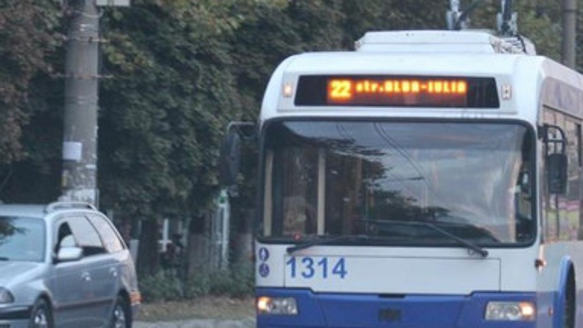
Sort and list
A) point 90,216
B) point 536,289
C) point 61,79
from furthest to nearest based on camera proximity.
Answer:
point 61,79
point 90,216
point 536,289

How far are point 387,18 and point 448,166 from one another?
73.8ft

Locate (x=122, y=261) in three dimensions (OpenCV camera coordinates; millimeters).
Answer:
(-1796, 1039, 22219)

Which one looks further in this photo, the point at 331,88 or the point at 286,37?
the point at 286,37

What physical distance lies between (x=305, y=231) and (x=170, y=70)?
16.5 metres

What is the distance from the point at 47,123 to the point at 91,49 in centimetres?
850

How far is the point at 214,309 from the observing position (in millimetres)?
35303

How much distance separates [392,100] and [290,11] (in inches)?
760

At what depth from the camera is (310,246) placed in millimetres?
18420

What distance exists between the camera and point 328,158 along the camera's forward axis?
18.5 meters

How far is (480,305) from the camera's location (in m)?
18.1

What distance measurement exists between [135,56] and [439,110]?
45.7ft

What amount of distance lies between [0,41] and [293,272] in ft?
34.1

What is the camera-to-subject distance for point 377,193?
18268mm

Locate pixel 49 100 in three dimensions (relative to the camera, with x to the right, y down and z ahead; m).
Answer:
(-3.86, -1.00, 33.36)

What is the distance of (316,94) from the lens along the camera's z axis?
18.7 m

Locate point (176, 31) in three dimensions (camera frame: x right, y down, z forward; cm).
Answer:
(-187, -217, 3408)

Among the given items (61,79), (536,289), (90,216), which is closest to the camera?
(536,289)

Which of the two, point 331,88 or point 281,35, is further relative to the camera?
point 281,35

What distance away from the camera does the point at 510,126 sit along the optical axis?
60.2 ft

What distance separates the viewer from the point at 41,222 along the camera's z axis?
67.5 feet

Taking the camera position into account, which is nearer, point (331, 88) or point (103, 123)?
point (331, 88)

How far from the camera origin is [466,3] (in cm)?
3972
